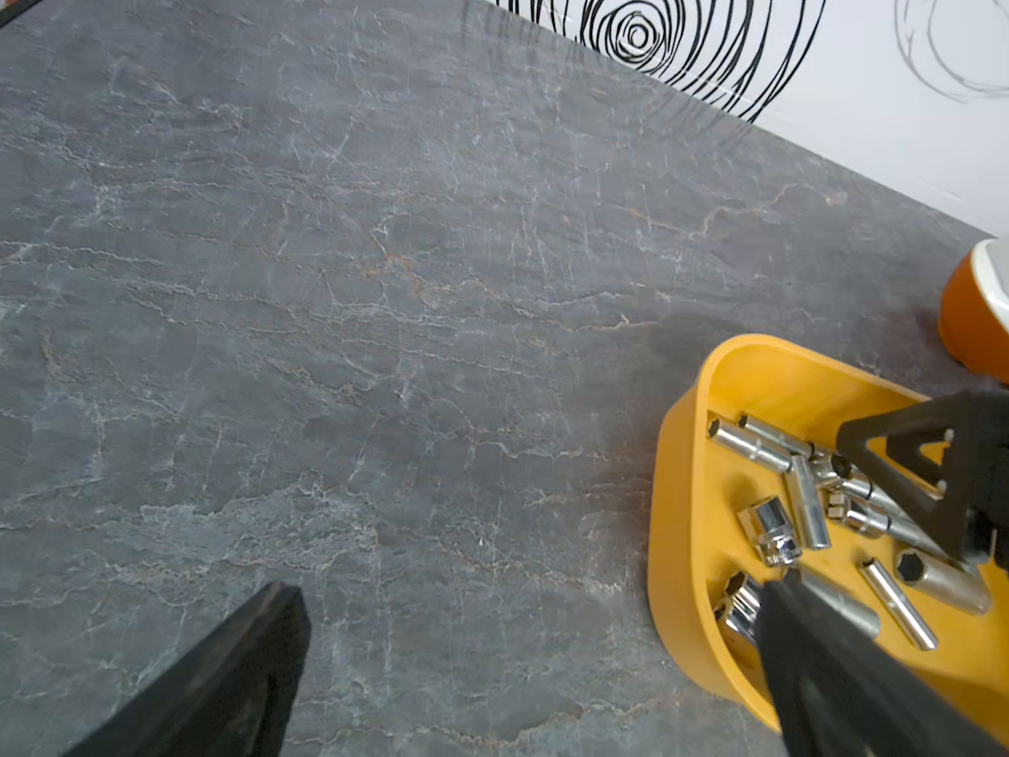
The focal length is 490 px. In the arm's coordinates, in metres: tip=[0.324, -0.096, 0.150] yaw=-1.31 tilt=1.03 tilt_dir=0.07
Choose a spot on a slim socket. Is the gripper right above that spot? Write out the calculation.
Slim socket: pixel (726, 433)
Spot straight below the gripper: (430, 619)
Error right in the picture ≈ 0.162 m
Error up in the picture ≈ 0.090 m
Picture right, in the arm's axes = (cos(yaw), sin(yaw)) = (cos(-1.31), sin(-1.31)) = (0.258, -0.966)
Picture up, in the arm's axes = (-sin(yaw), cos(yaw)) = (0.966, 0.258)
Move = error right × picture right + error up × picture up = 0.162 × (0.258, -0.966) + 0.090 × (0.966, 0.258) = (0.129, -0.133) m
New position = tip + move = (0.324, -0.096) + (0.129, -0.133) = (0.453, -0.229) m
Length of the move = √(0.129² + (-0.133)²) = 0.185 m
Lined up (within 0.02 m)? 0.185 ≥ 0.02, so no
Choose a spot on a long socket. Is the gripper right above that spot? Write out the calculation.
Long socket: pixel (892, 597)
Spot straight below the gripper: (430, 619)
Error right in the picture ≈ 0.253 m
Error up in the picture ≈ 0.011 m
Picture right, in the arm's axes = (cos(yaw), sin(yaw)) = (cos(-1.31), sin(-1.31)) = (0.258, -0.966)
Picture up, in the arm's axes = (-sin(yaw), cos(yaw)) = (0.966, 0.258)
Move = error right × picture right + error up × picture up = 0.253 × (0.258, -0.966) + 0.011 × (0.966, 0.258) = (0.076, -0.242) m
New position = tip + move = (0.324, -0.096) + (0.076, -0.242) = (0.400, -0.338) m
Length of the move = √(0.076² + (-0.242)²) = 0.254 m
Lined up (within 0.02 m)? 0.254 ≥ 0.02, so no
